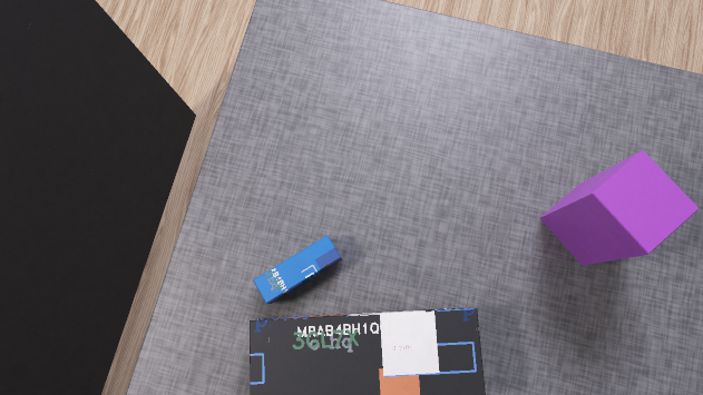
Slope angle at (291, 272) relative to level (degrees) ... 0
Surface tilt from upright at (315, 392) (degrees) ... 90
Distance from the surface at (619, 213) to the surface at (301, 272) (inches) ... 10.7
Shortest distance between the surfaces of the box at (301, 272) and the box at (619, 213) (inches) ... 7.8
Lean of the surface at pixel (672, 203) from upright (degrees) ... 90
